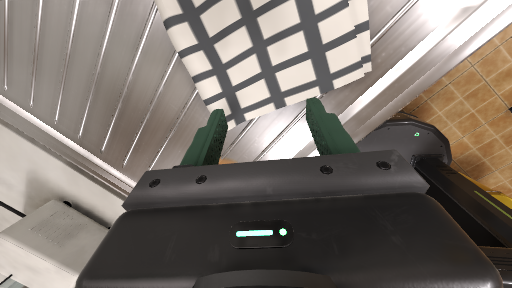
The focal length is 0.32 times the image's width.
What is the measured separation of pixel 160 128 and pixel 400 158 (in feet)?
1.02

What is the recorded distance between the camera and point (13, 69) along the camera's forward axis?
0.29 m

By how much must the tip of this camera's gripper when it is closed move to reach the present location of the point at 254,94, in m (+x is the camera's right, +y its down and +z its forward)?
(-0.010, -0.039, 0.081)

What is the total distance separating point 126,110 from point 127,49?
9.3cm

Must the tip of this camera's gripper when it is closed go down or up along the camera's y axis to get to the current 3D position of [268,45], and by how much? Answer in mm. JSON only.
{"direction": "up", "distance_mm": 90}

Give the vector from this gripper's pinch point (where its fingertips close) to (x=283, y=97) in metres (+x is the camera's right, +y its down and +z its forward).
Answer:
(0.028, -0.034, 0.076)

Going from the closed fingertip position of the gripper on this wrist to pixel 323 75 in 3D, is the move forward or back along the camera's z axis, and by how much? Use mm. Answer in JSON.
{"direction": "forward", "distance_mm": 58}

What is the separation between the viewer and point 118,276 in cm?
5.0

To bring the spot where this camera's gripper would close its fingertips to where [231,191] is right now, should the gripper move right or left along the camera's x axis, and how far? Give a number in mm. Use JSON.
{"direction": "left", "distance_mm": 17}

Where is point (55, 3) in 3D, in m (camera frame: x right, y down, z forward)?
(-0.262, -0.183, 0.237)

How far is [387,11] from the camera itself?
18.8 centimetres

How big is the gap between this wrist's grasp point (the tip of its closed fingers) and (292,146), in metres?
0.12

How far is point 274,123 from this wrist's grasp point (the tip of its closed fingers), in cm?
10.2

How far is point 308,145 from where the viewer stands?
26.7cm

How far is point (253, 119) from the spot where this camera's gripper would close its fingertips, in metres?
0.10

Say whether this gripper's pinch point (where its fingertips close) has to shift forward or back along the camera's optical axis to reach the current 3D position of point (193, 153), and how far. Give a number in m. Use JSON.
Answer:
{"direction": "back", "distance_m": 0.050}

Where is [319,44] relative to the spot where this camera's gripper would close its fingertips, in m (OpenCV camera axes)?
(0.064, -0.086, 0.045)

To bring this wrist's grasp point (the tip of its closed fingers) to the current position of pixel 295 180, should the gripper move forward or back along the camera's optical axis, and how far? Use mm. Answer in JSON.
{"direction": "back", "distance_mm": 93}

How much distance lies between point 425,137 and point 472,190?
27.3 centimetres

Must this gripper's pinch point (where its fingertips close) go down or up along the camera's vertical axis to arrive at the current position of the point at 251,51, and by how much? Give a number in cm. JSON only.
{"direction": "up", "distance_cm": 8.6}
